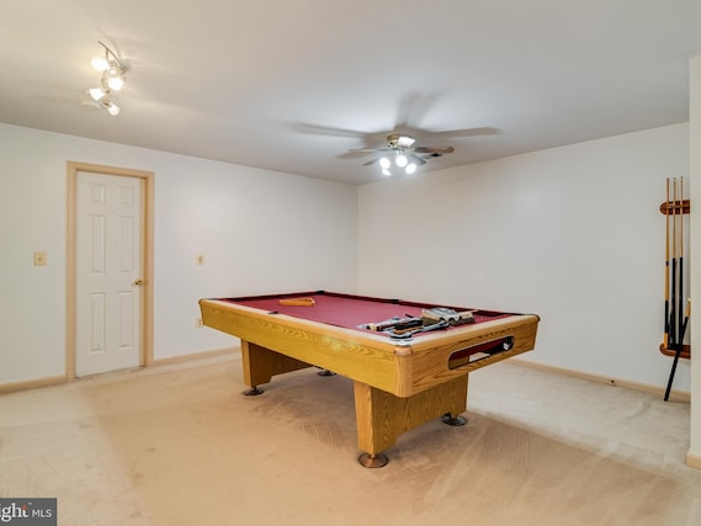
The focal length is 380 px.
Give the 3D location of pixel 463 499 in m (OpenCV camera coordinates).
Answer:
(0.52, 1.08, 1.70)

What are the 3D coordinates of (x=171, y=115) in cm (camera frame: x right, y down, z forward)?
(-133, -111, 287)

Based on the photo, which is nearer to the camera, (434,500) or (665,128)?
(434,500)

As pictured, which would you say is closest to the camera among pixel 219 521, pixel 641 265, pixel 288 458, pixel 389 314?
pixel 219 521

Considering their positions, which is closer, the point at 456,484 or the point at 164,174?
the point at 456,484

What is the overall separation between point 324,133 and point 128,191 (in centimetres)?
211

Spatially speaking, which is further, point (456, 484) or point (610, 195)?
point (610, 195)

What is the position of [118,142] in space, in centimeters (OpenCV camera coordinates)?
(-218, -114, 365)

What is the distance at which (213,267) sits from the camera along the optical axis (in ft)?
14.0

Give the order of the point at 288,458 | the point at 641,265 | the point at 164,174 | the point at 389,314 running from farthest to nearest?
the point at 164,174, the point at 641,265, the point at 389,314, the point at 288,458

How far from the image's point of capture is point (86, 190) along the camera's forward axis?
3.60m

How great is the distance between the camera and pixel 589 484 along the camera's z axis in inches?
70.3

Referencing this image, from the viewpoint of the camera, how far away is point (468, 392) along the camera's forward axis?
3073 mm

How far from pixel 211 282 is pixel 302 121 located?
2196 mm

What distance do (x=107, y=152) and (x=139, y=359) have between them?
2.04m

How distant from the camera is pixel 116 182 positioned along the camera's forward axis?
12.3 feet

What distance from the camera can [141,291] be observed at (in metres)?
3.91

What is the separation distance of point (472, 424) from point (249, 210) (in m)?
3.36

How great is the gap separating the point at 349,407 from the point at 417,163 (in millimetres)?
2065

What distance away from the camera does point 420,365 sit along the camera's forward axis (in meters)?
1.59

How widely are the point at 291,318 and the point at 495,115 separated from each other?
2.08m

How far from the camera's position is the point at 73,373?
11.5ft

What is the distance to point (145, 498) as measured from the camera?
5.78 feet
